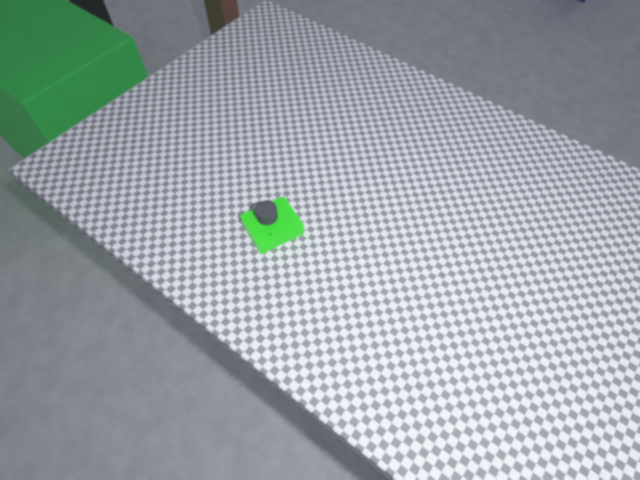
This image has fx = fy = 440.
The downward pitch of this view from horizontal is 58 degrees.
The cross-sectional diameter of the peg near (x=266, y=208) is 30 mm.
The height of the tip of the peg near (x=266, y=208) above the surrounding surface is 18 mm.
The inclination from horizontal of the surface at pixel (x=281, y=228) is 1 degree.
